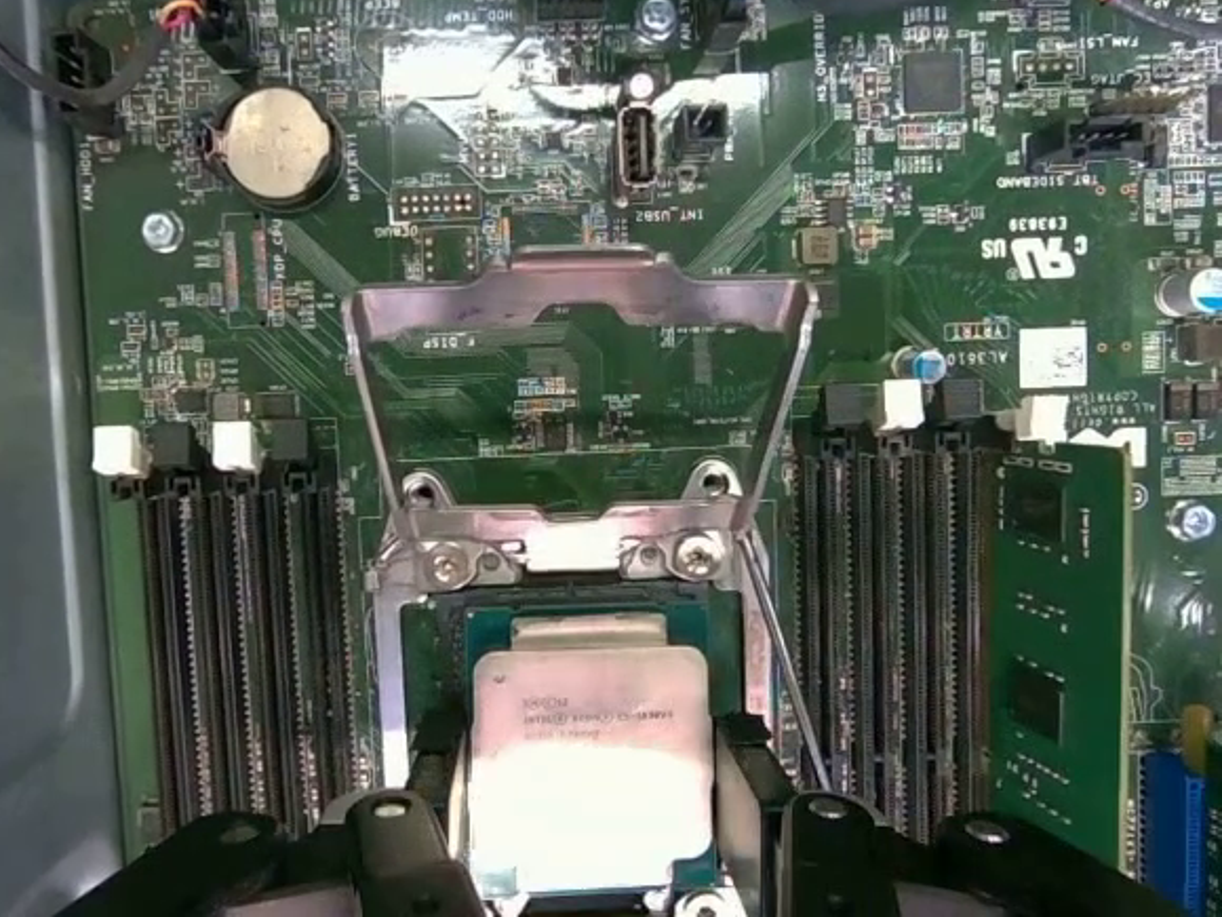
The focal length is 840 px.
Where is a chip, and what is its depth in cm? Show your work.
Position in the image: (934, 74)
Edge pixels: (902, 82), (961, 82)
Span in pixels = 961 - 902 = 59 px
Actual span ≈ 1.1 cm
Depth = focal length * actual span / span in pixels = 840 * 1.1 / 59 = 15.7 cm
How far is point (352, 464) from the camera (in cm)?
16.0
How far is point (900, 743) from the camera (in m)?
0.161
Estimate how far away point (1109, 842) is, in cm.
13.1
